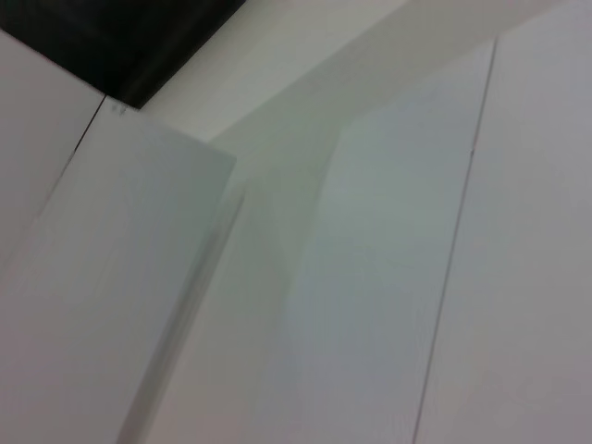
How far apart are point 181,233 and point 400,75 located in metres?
0.61

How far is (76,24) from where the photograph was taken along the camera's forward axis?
285.9 cm

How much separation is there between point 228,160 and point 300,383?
0.70 m

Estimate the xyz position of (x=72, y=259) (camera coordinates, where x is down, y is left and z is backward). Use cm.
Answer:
(7.5, 48.9, -120.1)

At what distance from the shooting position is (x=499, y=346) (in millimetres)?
615

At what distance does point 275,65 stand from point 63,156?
61.6 cm

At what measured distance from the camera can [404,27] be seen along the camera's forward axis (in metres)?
1.08

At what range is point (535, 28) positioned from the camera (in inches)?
31.34

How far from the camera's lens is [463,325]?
0.66 meters

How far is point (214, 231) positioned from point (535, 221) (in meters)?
0.89

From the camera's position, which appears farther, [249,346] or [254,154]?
[254,154]

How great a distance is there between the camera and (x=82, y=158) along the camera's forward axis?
1.26 metres

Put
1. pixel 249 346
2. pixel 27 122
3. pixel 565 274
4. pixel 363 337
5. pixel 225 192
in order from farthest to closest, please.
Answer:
pixel 225 192 → pixel 27 122 → pixel 249 346 → pixel 363 337 → pixel 565 274

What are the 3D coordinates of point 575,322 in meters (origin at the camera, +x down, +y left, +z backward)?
(0.097, -0.270, -0.558)

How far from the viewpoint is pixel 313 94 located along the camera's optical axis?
1.28 metres

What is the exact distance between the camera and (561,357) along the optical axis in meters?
0.55

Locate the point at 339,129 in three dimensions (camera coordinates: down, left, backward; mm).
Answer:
(-189, -75, -1110)

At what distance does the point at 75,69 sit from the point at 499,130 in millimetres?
2820

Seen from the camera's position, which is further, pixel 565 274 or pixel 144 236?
pixel 144 236

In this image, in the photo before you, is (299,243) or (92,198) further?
(92,198)

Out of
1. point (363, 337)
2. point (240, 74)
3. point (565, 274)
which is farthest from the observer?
point (240, 74)

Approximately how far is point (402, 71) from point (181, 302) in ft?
2.32

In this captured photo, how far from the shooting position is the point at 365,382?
29.35 inches
